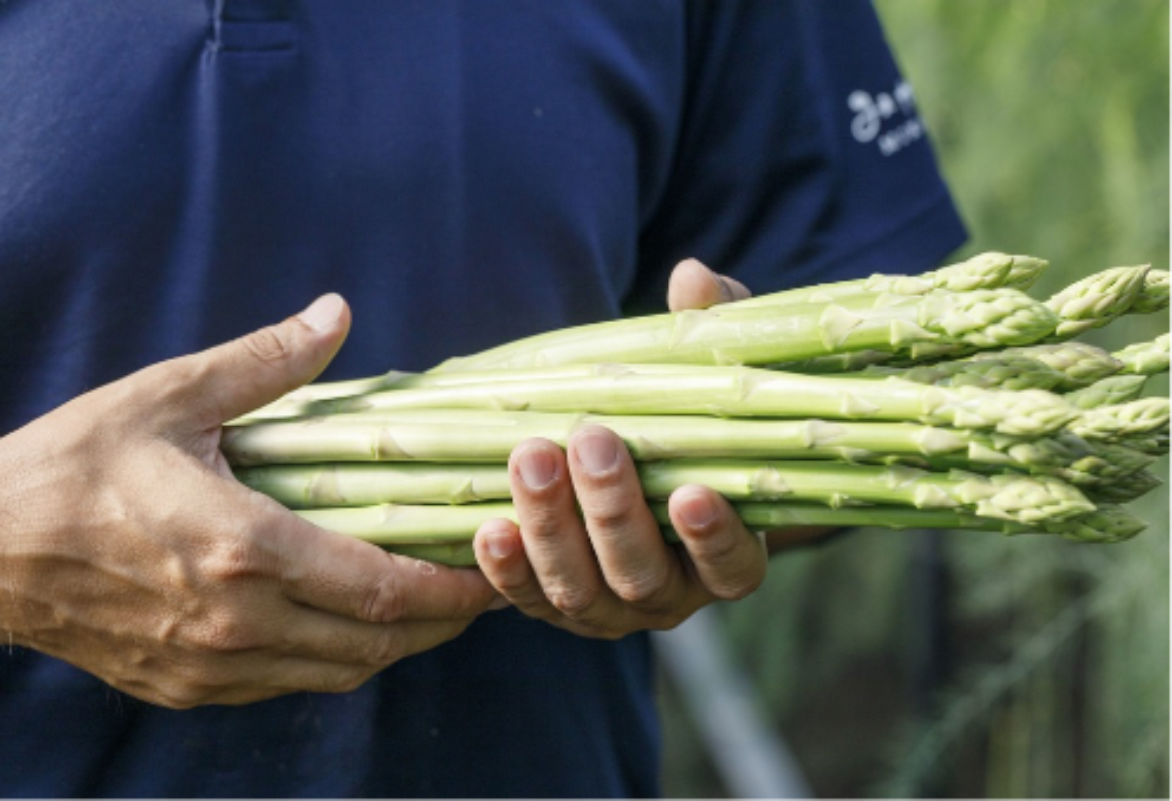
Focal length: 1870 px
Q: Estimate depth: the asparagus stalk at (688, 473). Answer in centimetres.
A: 54.3 cm
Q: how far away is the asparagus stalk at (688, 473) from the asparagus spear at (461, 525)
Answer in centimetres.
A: 7.1 cm
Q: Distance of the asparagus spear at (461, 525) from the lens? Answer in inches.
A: 22.1 in
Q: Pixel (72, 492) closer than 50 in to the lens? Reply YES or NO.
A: YES
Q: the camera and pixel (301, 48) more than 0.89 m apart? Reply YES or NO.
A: NO
